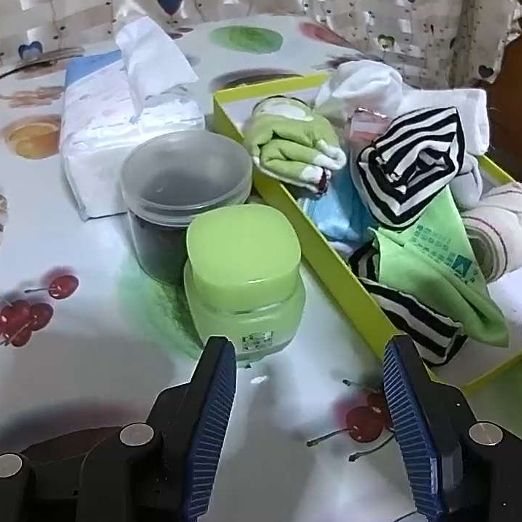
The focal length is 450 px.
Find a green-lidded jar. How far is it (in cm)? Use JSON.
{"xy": [244, 288], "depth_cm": 17.7}
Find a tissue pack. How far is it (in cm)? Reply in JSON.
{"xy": [115, 112], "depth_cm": 24.2}
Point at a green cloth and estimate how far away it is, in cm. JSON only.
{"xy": [427, 261], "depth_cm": 21.6}
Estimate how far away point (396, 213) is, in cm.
23.0
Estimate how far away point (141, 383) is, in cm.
19.8
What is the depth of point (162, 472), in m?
0.071
